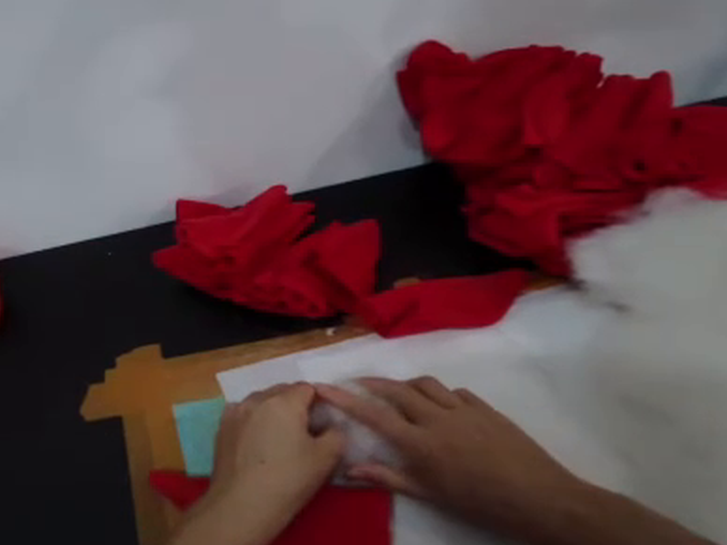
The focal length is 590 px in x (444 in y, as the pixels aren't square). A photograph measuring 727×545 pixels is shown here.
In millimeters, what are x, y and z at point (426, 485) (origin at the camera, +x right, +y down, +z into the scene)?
(32, 171, 413)

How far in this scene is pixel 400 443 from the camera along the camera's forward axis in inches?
16.12

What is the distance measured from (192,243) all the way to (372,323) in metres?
0.182

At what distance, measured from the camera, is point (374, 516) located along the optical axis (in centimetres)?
39.5

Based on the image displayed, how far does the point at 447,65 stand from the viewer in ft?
1.934

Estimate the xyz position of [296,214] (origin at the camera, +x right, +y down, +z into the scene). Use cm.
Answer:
(-6.7, -7.9, 60.7)

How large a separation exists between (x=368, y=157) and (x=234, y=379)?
1.223 feet

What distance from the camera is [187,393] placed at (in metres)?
0.492

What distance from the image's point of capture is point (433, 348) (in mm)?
526

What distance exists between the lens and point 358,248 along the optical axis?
58.1 cm

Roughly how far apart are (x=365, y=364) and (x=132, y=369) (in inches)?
7.87

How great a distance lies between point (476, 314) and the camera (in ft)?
1.833

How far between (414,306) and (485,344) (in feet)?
0.208

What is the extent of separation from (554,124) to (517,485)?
40.3 cm

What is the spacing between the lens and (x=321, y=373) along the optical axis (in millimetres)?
498

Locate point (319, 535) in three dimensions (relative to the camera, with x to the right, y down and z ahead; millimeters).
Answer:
(-30, 205, 385)

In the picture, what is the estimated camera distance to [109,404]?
47.9cm

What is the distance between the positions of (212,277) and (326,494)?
9.99 inches
